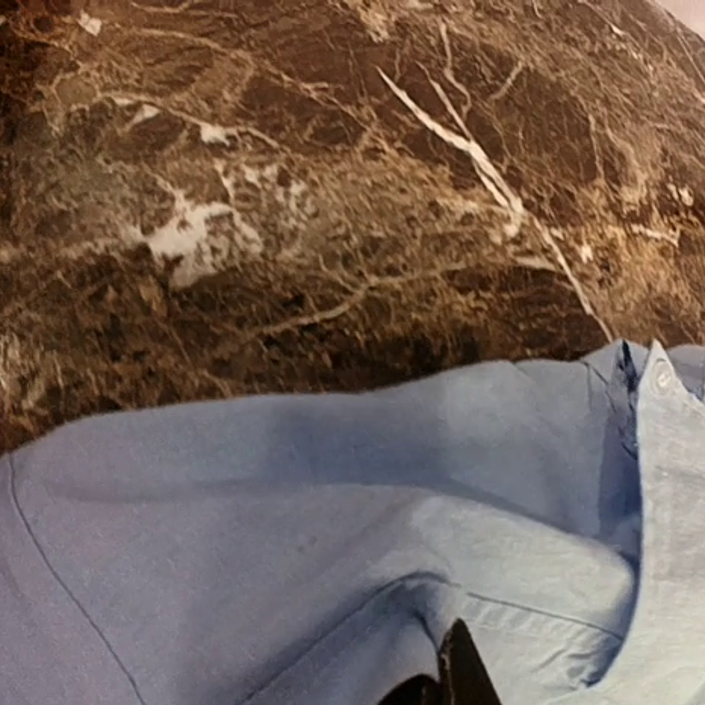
left or right for the blue cloth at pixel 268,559
Answer in JSON. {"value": "left"}
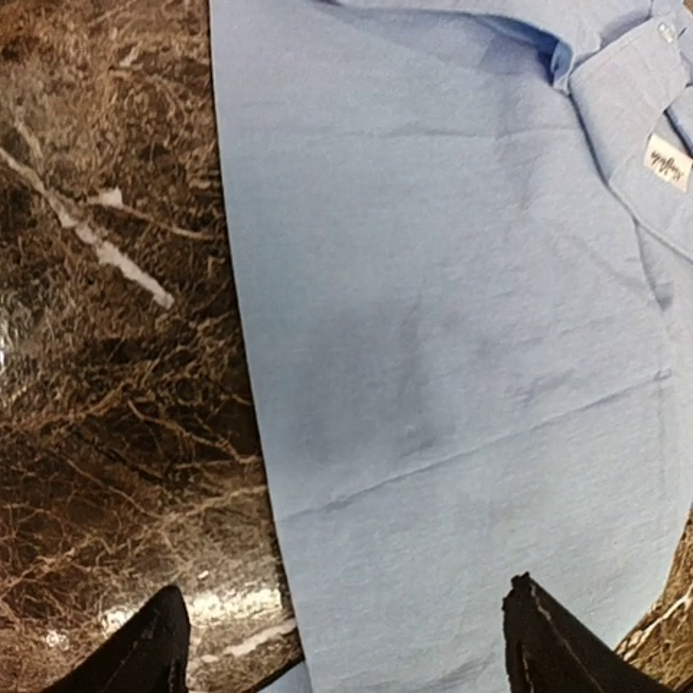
left or right for the blue cloth at pixel 517,340
Answer in JSON. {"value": "right"}
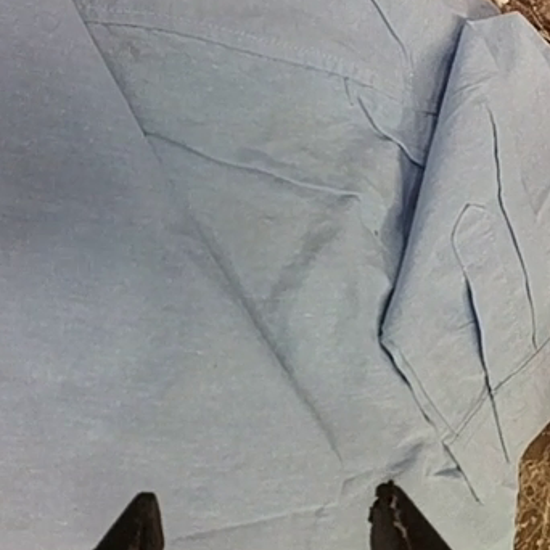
left or right for the blue cloth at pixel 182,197
Answer in JSON. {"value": "left"}
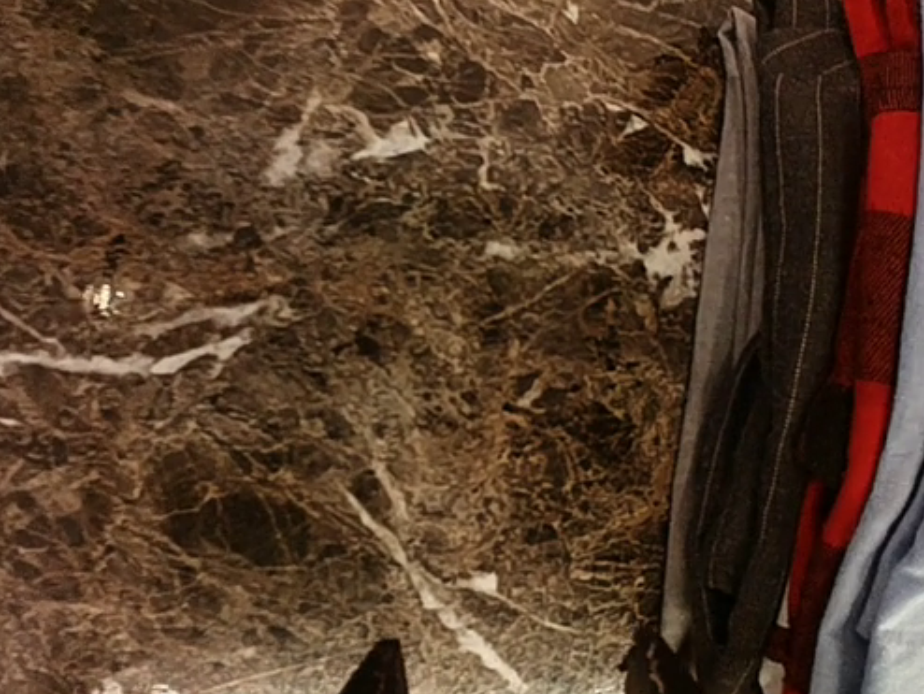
left or right for the dark pinstriped cloth at pixel 808,79
Answer in JSON. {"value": "right"}
